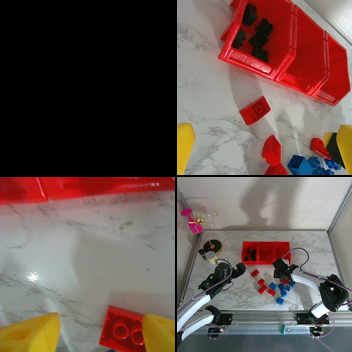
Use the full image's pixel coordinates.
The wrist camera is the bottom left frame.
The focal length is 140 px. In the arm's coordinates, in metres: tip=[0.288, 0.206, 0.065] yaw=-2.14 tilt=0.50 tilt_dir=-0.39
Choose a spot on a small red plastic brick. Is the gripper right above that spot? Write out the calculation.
Small red plastic brick: pixel (124, 330)
Going straight down, the gripper lands at: (107, 304)
Error right in the picture ≈ 0.017 m
Error up in the picture ≈ -0.020 m
Picture right, in the arm's axes = (cos(yaw), sin(yaw)) = (cos(-2.14), sin(-2.14)) = (-0.539, -0.842)
Picture up, in the arm's axes = (-sin(yaw), cos(yaw)) = (0.842, -0.539)
Move = error right × picture right + error up × picture up = 0.017 × (-0.539, -0.842) + (-0.020) × (0.842, -0.539) = (-0.026, -0.004) m
Target = tip + move = (0.288, 0.206) + (-0.026, -0.004) = (0.262, 0.202) m
Distance to move = √((-0.026)² + (-0.004)²) = 0.026 m
Lined up (within 0.02 m)? 0.026 ≥ 0.02, so no
